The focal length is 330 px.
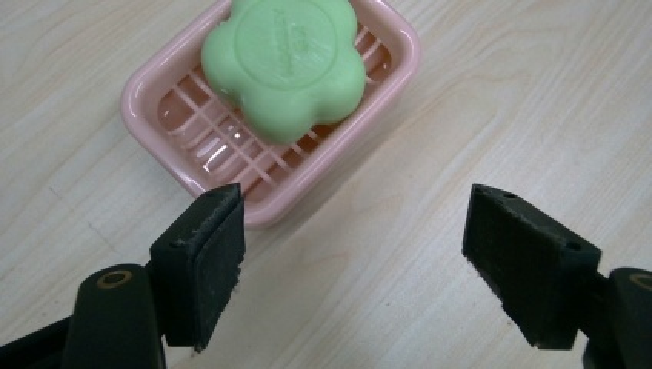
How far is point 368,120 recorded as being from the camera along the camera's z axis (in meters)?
0.146

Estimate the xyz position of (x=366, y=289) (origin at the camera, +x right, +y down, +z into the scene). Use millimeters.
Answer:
(20, 53, 167)

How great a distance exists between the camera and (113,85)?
16.9 centimetres

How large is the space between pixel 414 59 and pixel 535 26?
0.100m

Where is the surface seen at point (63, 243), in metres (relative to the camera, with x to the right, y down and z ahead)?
(-0.125, 0.028, 0.158)

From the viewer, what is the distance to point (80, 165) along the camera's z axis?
0.535 ft

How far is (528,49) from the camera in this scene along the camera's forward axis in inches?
7.56

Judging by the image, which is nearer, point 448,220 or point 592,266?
point 592,266

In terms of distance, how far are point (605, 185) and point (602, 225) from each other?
0.075 feet

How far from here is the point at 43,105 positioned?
165 mm

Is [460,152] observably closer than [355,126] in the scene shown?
No

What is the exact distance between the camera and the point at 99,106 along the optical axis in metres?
0.167

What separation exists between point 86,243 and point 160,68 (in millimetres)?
91

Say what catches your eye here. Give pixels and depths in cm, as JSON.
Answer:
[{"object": "green flower-shaped soap", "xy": [283, 65], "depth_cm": 12.6}, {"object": "pink slotted soap dish", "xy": [191, 163], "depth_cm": 13.8}]

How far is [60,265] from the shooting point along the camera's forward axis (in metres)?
0.157

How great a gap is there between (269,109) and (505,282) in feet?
0.310

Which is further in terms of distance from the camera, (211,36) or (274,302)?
(274,302)

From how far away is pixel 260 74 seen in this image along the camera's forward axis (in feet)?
0.411
